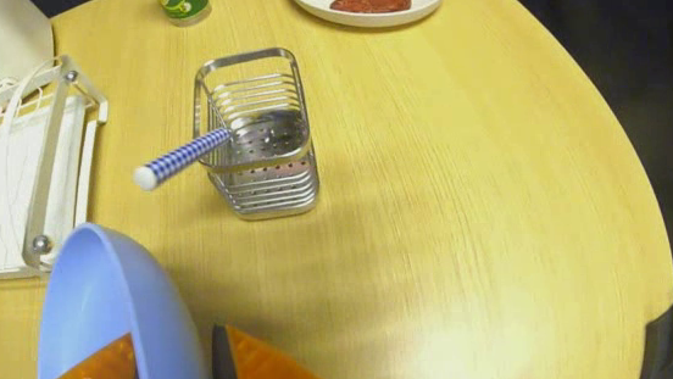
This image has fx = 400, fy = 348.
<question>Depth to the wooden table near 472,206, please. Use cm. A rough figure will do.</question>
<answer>30 centimetres</answer>
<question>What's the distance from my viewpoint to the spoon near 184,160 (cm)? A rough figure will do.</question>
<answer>20 centimetres</answer>
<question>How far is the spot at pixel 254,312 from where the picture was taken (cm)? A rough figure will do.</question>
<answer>28 centimetres</answer>
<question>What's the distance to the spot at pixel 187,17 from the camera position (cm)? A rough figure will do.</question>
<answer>44 centimetres</answer>
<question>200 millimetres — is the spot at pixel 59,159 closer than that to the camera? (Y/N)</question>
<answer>N</answer>
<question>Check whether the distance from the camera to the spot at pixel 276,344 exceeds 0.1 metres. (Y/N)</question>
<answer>Y</answer>
